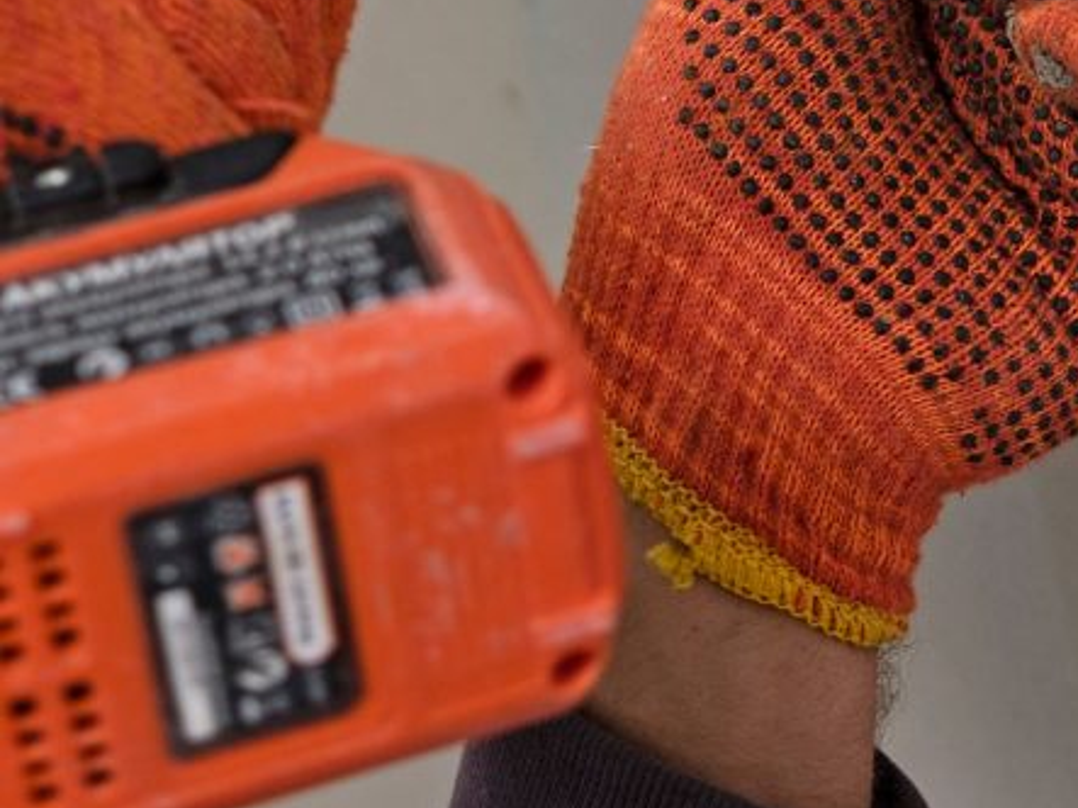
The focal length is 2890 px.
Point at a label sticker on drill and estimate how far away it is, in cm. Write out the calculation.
Pixel: (244, 609)
Endpoints: (242, 483), (249, 736)
Span in the image = sqrt((249 - 242)^2 + (736 - 483)^2) = 253 px
Physical span: about 3.5 cm
Distance = focal length * physical span / span in the image = 2890 * 3.5 / 253 = 40.0 cm
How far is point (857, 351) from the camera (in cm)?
54.9
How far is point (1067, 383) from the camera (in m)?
0.542
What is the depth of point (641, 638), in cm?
58.1
